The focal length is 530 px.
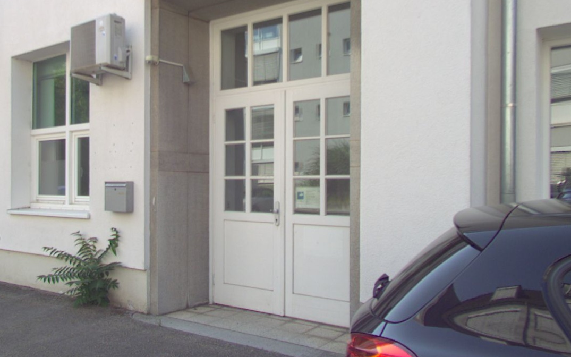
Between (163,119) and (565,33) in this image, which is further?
(163,119)

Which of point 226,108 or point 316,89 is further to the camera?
point 226,108

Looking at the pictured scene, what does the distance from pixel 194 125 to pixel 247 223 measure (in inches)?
47.9

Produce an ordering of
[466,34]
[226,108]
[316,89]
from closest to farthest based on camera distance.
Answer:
1. [466,34]
2. [316,89]
3. [226,108]

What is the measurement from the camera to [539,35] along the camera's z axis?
4.19 m

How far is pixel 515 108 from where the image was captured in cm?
418

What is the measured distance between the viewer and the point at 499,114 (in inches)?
170

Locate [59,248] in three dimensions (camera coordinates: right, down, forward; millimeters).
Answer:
(-2762, 840, 6142)

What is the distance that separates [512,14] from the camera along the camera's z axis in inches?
164

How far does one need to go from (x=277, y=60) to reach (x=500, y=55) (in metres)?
4.00

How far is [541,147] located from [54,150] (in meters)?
6.02

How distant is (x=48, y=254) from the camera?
244 inches

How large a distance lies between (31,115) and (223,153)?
3.14 m

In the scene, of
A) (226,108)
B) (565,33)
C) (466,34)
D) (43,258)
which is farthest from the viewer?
(43,258)

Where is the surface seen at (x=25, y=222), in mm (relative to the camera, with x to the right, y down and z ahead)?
(-3438, 577, 6556)

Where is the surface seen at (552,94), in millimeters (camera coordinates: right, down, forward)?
(1978, -620, 4445)

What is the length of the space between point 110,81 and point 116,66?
1.42 ft

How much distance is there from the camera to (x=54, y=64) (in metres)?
7.22

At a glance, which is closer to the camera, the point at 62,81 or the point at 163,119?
the point at 163,119

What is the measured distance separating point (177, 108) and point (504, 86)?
10.1ft

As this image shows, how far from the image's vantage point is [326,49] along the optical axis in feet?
17.6

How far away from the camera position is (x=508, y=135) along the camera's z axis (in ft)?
14.2

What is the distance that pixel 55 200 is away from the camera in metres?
6.84
